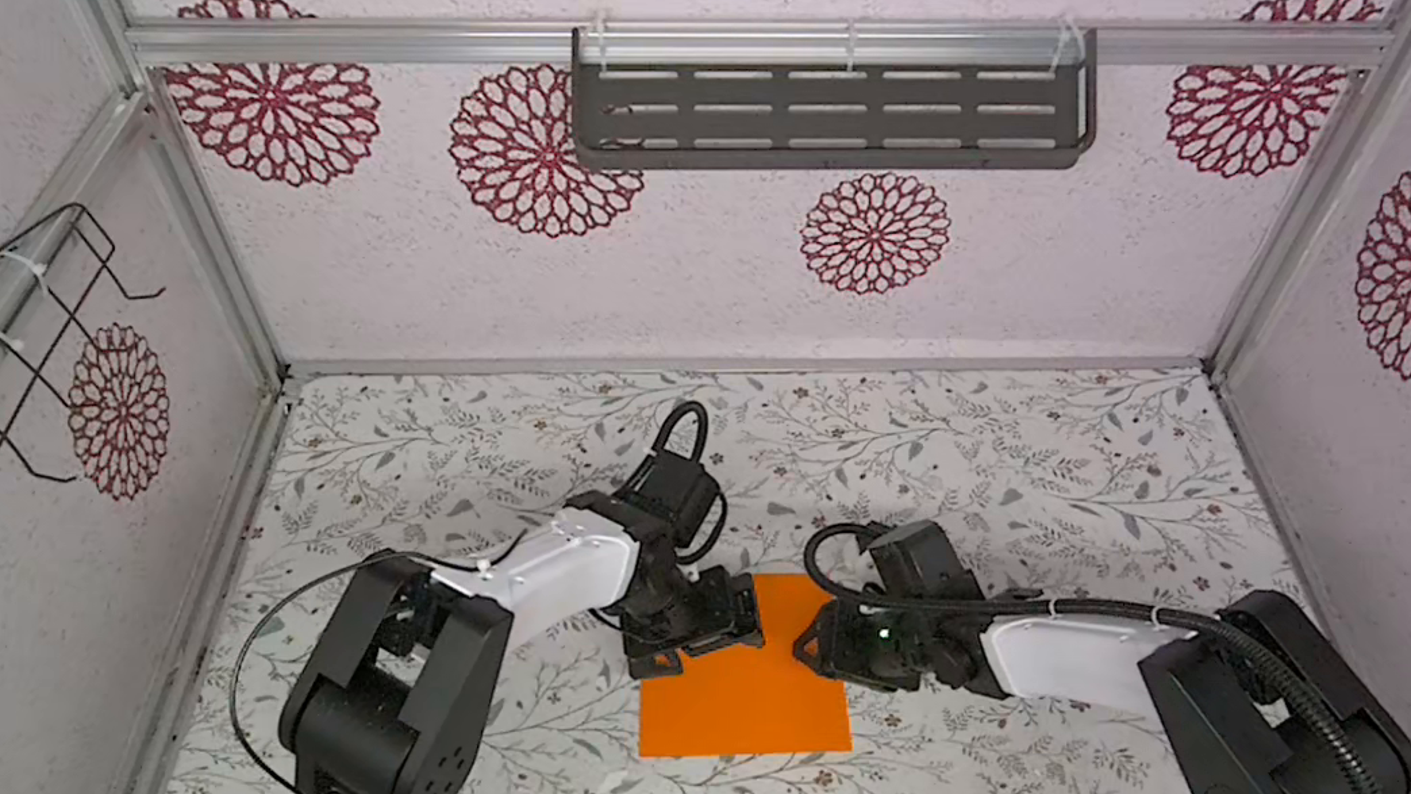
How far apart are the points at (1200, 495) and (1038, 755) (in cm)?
38.8
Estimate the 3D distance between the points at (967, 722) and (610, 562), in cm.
43.2
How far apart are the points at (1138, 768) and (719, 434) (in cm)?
55.5
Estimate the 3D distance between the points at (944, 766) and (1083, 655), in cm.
33.4
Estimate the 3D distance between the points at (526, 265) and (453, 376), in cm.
17.2
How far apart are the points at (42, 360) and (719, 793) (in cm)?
66.5
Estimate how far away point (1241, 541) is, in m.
1.08
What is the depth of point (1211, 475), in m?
1.14
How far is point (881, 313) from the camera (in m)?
1.24
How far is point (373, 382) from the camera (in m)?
1.23
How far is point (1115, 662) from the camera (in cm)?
59.3
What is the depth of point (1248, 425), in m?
1.25
